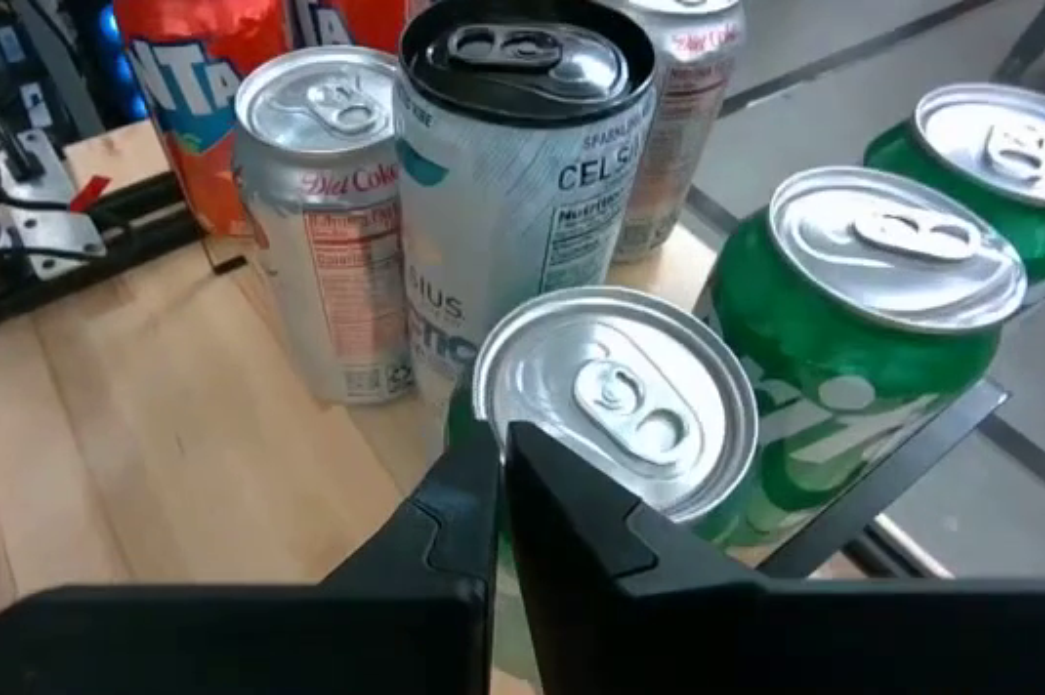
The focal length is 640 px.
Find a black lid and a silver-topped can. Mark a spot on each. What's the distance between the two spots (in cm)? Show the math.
Black lid: at (545, 67), depth ≈ 12.8 cm
Silver-topped can: at (315, 166), depth ≈ 16.9 cm
Offset in the image plane ≈ 5.6 cm
Depth offset = 16.9 - 12.8 = 4.1 cm
Distance = √(offset in the image plane² + depth offset²) = √(5.6² + 4.1²) = 6.9 cm
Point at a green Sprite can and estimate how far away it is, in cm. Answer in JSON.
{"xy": [868, 286], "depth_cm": 13.9}
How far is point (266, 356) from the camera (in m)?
0.451
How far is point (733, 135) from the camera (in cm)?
199.6
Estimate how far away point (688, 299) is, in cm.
29.6
